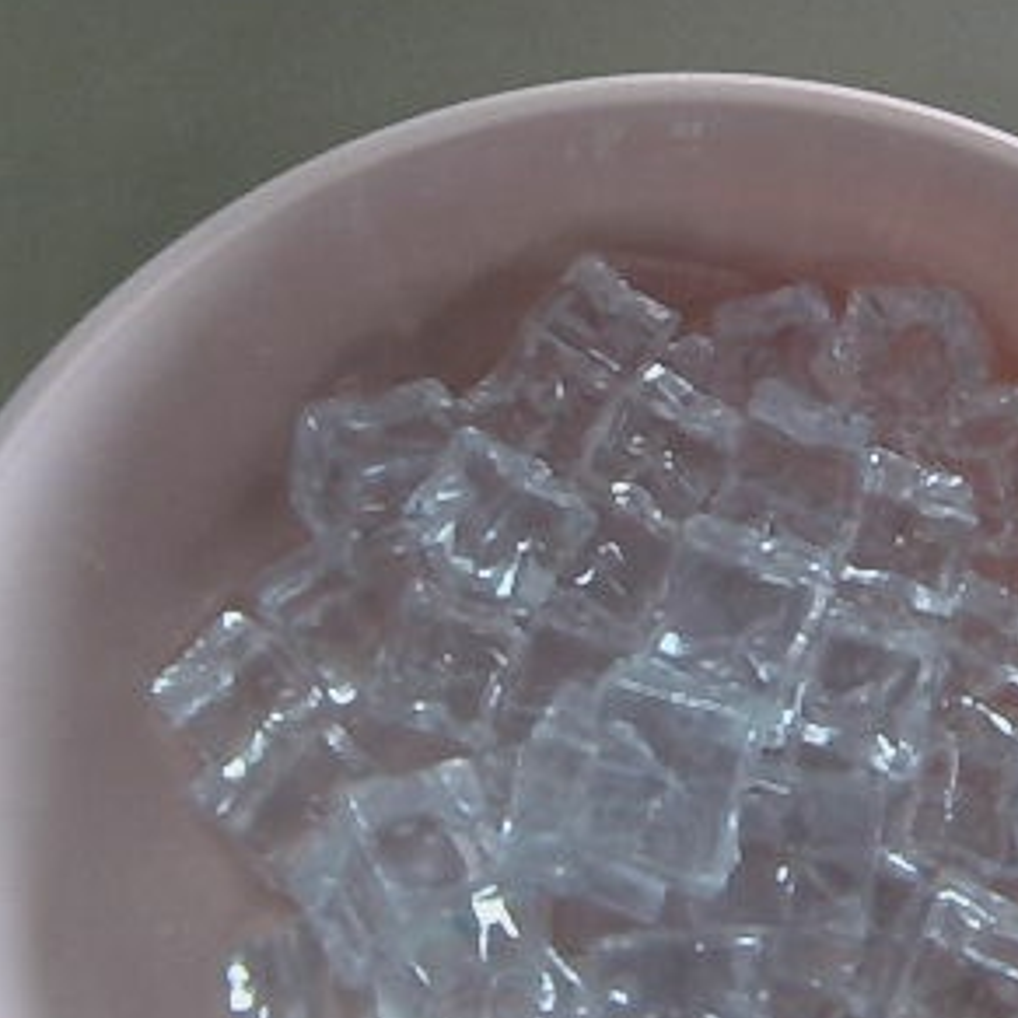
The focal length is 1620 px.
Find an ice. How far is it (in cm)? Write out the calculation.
Location: (365, 449)
Opposite edges: (293, 474), (446, 440)
Span in pixels = √((446 - 293)² + (474 - 440)²) = 157 px
Physical span ≈ 2.4 cm
Distance = focal length · physical span / span in pixels = 1620 · 2.4 / 157 = 24.8 cm
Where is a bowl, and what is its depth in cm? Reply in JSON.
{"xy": [33, 911], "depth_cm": 22.5}
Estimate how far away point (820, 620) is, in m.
0.241
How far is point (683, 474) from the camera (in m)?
0.246
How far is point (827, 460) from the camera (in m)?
0.245
